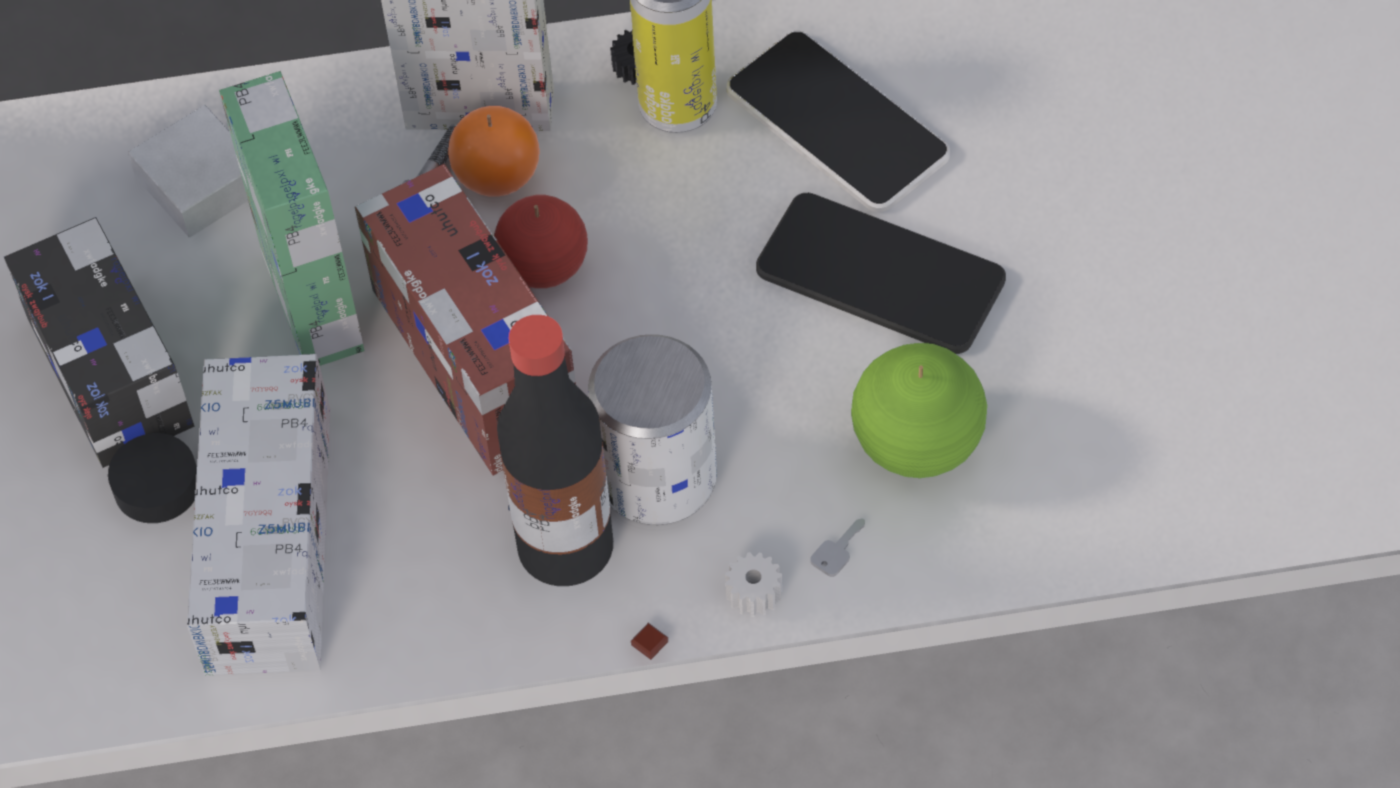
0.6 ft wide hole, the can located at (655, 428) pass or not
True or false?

true

